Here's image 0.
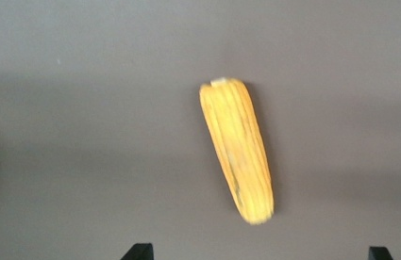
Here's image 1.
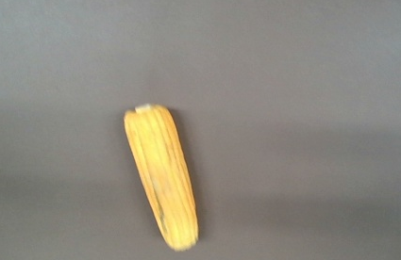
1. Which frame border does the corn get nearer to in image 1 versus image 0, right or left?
left
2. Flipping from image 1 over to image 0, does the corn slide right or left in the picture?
right
